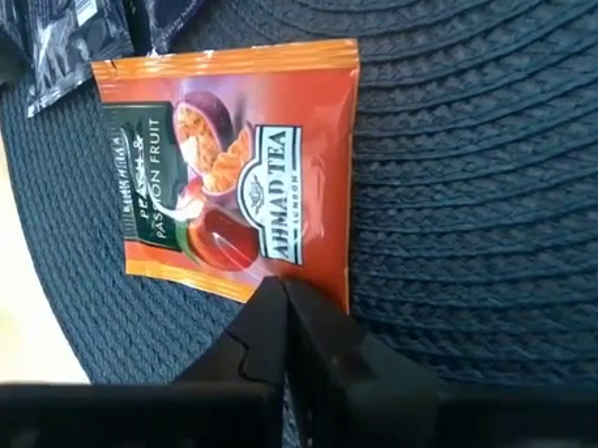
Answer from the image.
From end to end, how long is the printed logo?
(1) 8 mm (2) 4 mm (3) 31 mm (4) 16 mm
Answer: (3) 31 mm
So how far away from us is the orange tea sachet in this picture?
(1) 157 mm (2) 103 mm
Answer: (2) 103 mm
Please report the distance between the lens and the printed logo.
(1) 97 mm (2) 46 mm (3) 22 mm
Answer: (1) 97 mm
